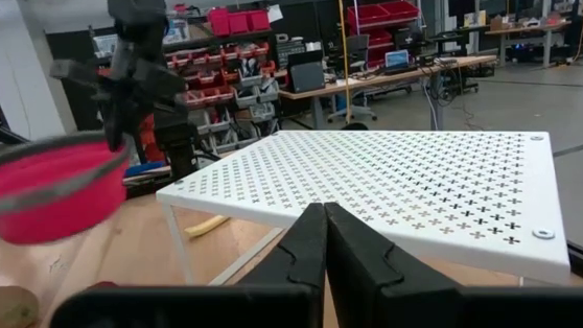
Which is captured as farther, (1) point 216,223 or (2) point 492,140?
(1) point 216,223

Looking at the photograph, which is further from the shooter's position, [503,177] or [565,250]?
[503,177]

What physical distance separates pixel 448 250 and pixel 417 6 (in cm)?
531.1

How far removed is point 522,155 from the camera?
0.282 m

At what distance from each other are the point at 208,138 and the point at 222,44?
660 mm

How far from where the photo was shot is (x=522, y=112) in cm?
364.9

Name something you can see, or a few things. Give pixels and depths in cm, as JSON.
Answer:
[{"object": "white perforated metal stand", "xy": [392, 194], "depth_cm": 25.1}]

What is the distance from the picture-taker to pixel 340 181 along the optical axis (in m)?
0.290

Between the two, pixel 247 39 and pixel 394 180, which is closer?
pixel 394 180

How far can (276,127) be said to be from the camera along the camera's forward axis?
2424mm

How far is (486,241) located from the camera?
18.4 cm

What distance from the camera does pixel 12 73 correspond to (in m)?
4.422

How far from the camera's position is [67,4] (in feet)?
14.177

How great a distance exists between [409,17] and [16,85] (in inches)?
215.97

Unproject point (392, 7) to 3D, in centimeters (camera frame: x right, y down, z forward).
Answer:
(140.8, -218.6, 466.3)

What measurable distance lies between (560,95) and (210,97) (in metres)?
4.191

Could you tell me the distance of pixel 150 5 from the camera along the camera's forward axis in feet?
1.283

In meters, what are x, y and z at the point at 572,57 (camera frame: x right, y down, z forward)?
(4.330, -1.638, 5.154)
